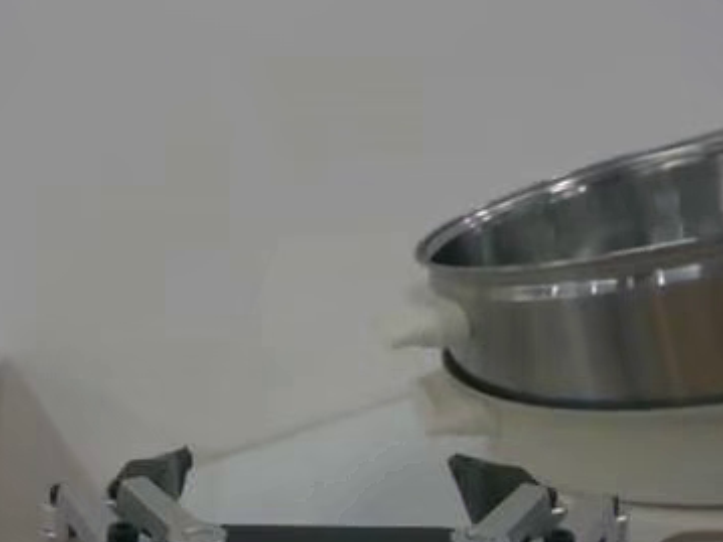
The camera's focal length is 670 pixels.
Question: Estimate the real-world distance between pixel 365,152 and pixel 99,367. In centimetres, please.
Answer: 40

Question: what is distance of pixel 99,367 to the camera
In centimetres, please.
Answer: 76

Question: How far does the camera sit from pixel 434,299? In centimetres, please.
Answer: 41

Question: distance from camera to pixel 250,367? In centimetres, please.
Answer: 77

